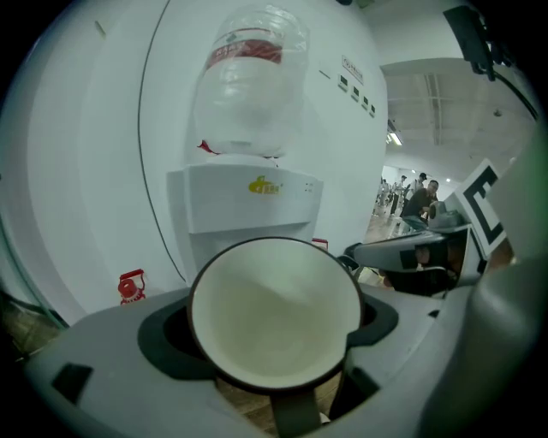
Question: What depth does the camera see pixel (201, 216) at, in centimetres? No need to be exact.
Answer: approximately 17 centimetres

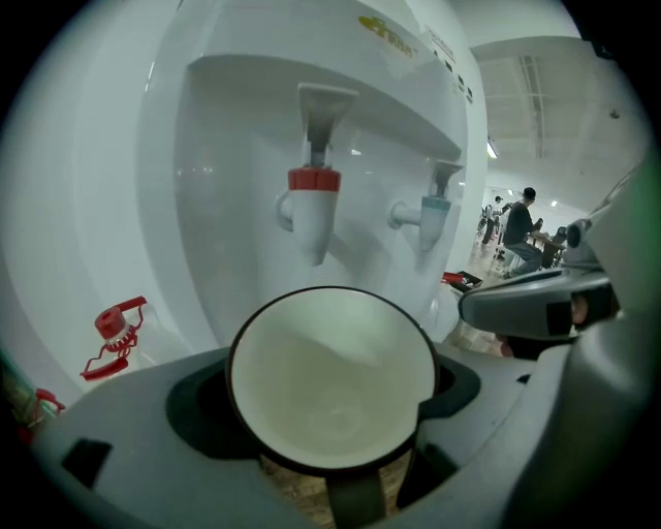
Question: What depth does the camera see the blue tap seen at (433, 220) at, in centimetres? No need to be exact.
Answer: approximately 11 centimetres

